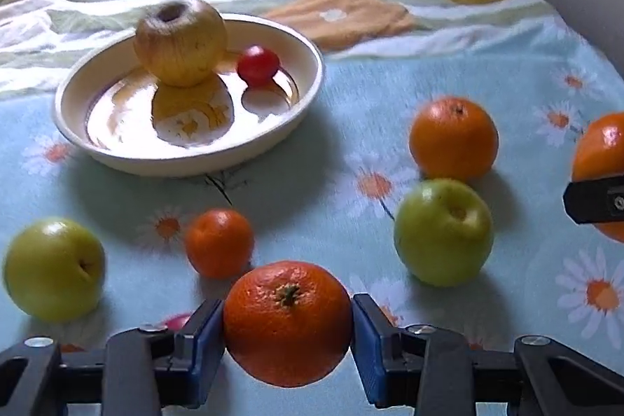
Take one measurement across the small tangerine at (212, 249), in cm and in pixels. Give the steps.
Actual size ≈ 3.6 cm
Endpoints: (190, 263), (250, 227)
Apparent size = √((250 − 190)² + (263 − 227)²) = 70 px
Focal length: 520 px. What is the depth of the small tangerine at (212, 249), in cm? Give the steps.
Distance = focal length × actual size ÷ apparent size = 520 × 3.6 ÷ 70 = 26.7 cm
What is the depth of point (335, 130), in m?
0.364
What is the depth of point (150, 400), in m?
0.078
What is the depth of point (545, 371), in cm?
8.3
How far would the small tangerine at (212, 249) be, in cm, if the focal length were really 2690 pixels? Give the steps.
Distance = focal length × actual size ÷ apparent size = 2690 × 3.6 ÷ 70 = 138.3 cm
